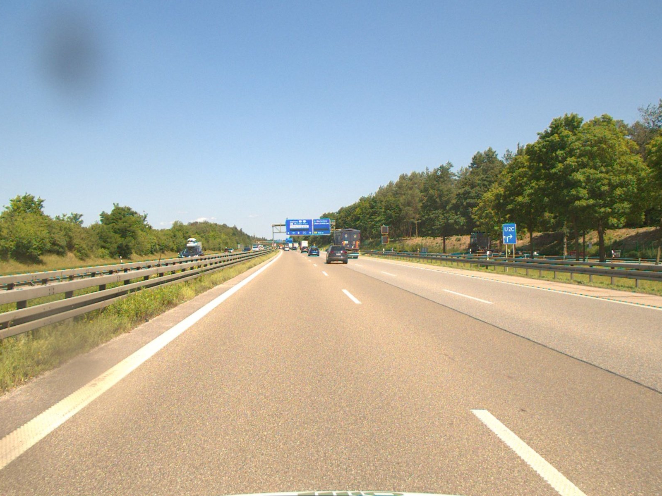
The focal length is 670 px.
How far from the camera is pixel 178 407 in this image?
6205 mm

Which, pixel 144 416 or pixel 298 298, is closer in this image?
pixel 144 416

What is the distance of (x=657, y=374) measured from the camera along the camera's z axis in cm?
815

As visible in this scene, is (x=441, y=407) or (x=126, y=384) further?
(x=126, y=384)

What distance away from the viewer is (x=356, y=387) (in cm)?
725

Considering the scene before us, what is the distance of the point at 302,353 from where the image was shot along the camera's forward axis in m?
9.51

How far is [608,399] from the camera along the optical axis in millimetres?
6836

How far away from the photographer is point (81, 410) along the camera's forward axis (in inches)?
237

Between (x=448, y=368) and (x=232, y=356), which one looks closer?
(x=448, y=368)

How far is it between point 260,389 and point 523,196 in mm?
55463

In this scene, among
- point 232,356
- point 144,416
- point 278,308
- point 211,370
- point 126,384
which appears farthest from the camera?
point 278,308

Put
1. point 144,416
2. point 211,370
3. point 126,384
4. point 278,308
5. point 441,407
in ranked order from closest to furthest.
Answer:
point 144,416, point 441,407, point 126,384, point 211,370, point 278,308

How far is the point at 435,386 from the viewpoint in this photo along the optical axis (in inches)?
288

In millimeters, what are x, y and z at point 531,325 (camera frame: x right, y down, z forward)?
(3948, 1448, 13246)

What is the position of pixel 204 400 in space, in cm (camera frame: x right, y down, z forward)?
(-123, 141, 647)

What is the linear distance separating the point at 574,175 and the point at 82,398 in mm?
47834

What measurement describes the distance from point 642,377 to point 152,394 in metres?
5.62

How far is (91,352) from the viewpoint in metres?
9.38

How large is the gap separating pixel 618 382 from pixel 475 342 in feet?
10.6

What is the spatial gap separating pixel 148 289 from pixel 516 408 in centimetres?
1070

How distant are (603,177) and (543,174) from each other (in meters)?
4.55

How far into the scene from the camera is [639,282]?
85.1 ft

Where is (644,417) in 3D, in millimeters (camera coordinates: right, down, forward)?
(2807, 1450, 6063)
